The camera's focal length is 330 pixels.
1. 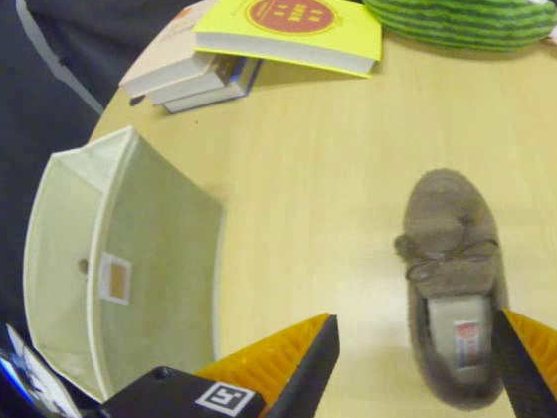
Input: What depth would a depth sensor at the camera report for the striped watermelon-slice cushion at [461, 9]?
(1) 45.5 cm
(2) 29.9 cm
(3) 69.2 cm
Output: 2
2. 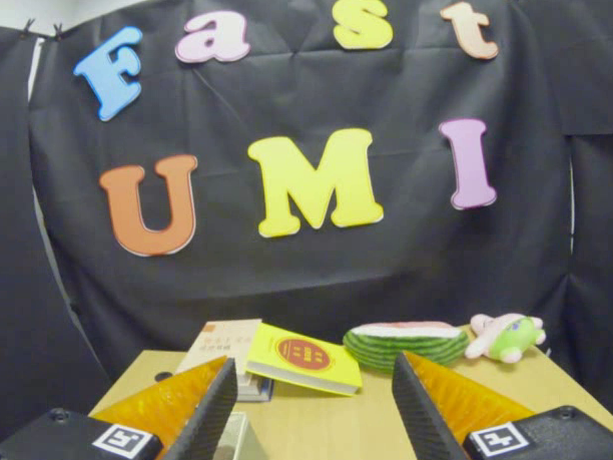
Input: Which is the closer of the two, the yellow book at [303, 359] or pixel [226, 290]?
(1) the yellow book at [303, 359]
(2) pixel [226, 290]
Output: 1
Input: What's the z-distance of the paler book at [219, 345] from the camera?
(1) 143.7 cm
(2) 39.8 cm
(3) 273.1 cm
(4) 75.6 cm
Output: 4
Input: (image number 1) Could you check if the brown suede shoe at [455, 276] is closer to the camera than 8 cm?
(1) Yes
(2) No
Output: 2
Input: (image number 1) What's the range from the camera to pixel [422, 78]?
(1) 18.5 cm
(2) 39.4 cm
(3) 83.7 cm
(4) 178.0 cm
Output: 2
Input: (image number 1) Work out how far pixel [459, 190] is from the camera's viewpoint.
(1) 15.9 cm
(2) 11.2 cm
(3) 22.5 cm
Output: 3
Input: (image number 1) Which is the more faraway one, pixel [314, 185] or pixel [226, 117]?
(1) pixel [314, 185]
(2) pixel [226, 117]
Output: 2
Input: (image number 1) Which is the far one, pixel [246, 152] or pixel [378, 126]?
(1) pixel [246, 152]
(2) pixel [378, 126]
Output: 1
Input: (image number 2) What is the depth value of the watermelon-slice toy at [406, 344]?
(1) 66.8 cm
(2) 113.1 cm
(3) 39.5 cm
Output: 1
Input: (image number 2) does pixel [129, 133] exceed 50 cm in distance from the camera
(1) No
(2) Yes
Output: 2
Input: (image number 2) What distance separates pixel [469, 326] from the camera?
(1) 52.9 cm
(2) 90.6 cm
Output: 2
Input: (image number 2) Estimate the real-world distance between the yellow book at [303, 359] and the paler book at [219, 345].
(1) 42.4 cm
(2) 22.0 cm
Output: 2
